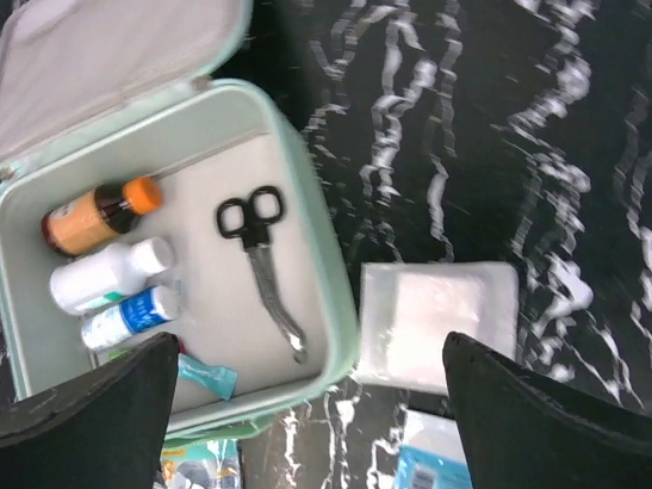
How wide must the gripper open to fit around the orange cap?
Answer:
0.029 m wide.
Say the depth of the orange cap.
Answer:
0.378 m, roughly.
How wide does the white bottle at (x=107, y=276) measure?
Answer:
Just about 0.042 m.
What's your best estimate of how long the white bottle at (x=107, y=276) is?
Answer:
Somewhere around 0.106 m.
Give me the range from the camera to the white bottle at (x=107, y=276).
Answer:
I'd estimate 0.378 m.
